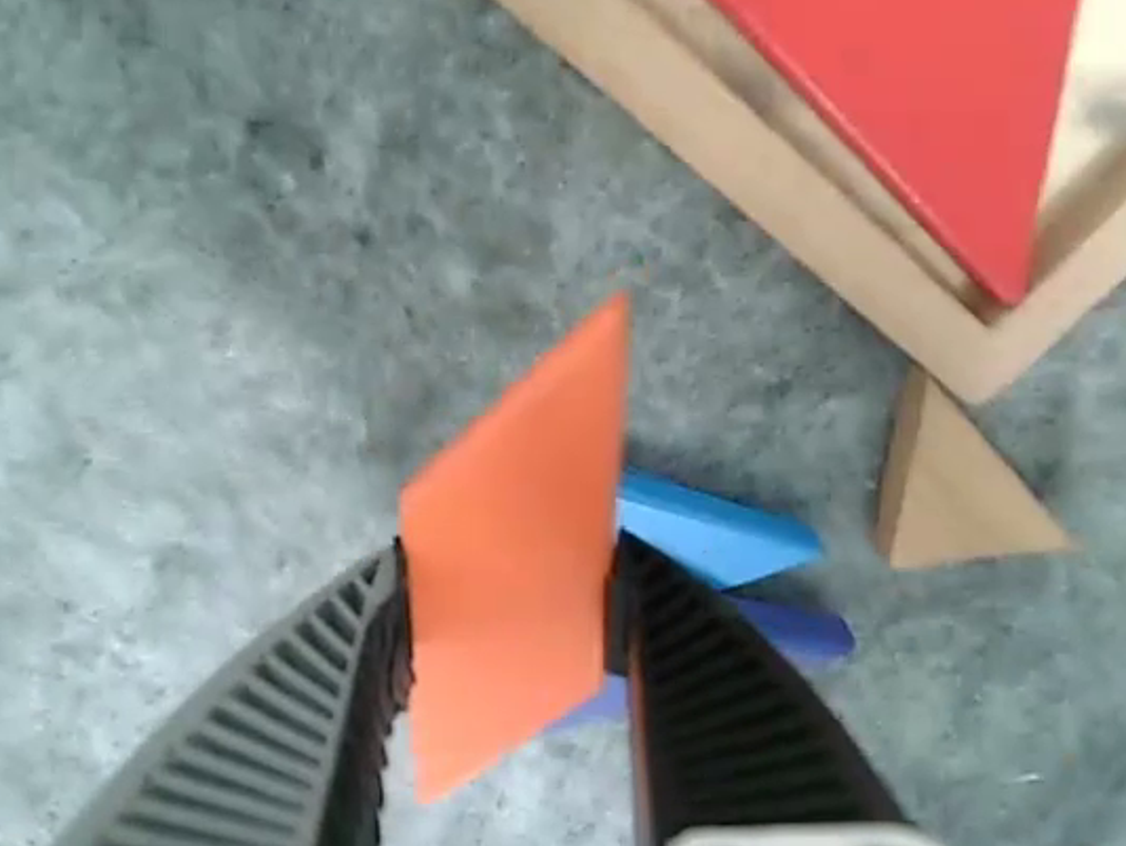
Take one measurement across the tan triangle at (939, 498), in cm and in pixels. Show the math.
Actual size ≈ 2.4 cm
Edges: (880, 549), (994, 452)
Apparent size = √((994 - 880)² + (549 - 452)²) = 150 px
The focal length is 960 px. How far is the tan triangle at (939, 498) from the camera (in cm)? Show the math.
Distance from the camera = focal length · actual size / apparent size = 960 · 2.4 / 150 = 15.4 cm
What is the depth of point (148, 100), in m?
0.129
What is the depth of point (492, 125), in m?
0.132
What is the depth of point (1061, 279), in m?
0.135
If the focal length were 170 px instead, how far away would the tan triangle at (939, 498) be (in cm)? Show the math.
Distance from the camera = focal length · actual size / apparent size = 170 · 2.4 / 150 = 2.7 cm
